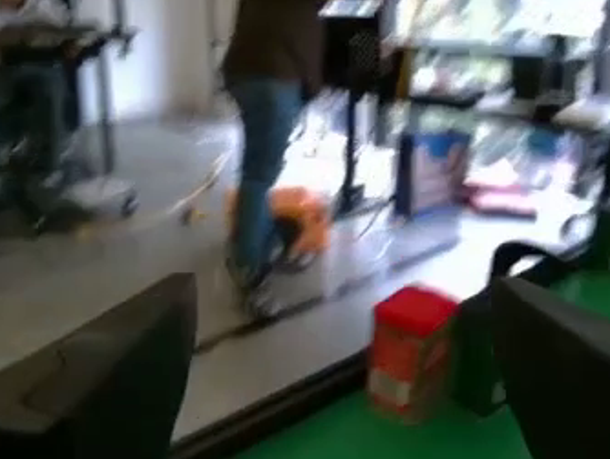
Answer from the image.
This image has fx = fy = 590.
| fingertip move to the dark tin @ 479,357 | right: 0.124 m / down: 0.198 m / forward: 0.265 m |
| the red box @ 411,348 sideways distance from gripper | right: 0.072 m |
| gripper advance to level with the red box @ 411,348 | 0.254 m |
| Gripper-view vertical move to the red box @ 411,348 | down |
